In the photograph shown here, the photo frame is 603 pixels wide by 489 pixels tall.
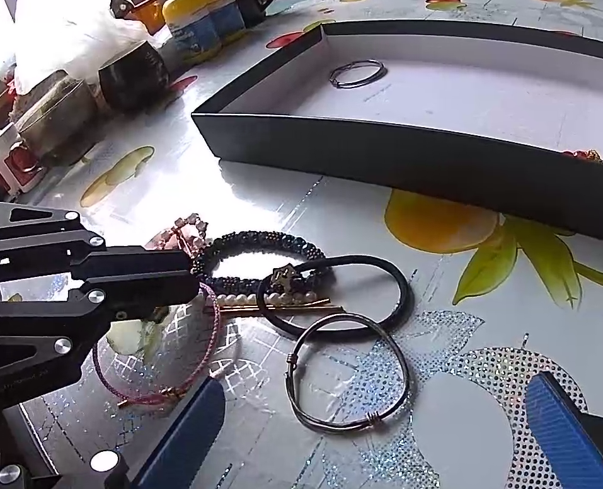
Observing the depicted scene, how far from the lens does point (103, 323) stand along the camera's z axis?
0.139 meters

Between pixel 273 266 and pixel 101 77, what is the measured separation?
397 mm

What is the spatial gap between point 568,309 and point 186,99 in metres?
0.418

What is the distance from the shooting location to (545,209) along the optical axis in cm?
14.6

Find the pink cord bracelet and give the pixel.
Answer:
(159, 394)

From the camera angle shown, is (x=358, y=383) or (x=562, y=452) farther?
(x=358, y=383)

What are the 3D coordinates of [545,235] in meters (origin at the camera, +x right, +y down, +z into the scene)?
(0.108, -0.006, 0.149)

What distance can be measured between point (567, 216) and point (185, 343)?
18.4 cm

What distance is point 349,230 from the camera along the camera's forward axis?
18.9 centimetres

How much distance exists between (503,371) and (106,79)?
19.64 inches

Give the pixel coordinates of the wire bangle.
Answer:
[350, 377]

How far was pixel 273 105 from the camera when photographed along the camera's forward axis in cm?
31.0

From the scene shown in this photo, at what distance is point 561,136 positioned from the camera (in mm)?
185

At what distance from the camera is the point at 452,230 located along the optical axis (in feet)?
0.553

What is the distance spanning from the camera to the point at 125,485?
6.5 cm

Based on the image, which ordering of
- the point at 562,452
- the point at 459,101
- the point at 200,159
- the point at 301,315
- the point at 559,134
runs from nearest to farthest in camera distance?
the point at 562,452 < the point at 301,315 < the point at 559,134 < the point at 459,101 < the point at 200,159

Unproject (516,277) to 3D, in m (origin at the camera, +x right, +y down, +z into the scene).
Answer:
(0.087, 0.013, 0.140)

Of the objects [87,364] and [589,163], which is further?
[87,364]

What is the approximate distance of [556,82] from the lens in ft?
0.735
